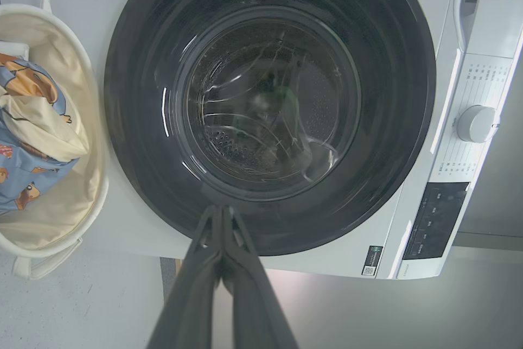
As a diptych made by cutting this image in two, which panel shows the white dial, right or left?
right

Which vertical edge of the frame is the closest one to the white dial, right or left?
right

